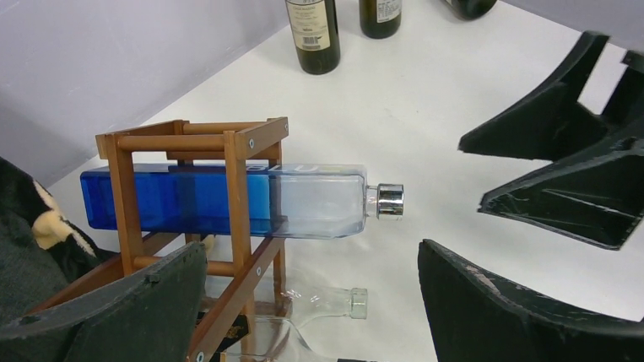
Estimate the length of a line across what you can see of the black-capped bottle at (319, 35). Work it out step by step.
Real size ≈ 7.1 cm
Edges: (293, 38), (338, 33)
Size in the image = √((338 − 293)² + (38 − 33)²) = 45 px
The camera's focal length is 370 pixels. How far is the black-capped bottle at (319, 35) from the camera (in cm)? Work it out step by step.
Depth = focal length × real size ÷ size in the image = 370 × 7.1 ÷ 45 = 58.4 cm
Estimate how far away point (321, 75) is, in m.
0.63
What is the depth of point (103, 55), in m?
0.55
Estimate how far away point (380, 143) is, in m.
0.54
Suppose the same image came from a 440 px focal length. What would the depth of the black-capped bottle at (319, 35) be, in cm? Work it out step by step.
Depth = focal length × real size ÷ size in the image = 440 × 7.1 ÷ 45 = 69.4 cm
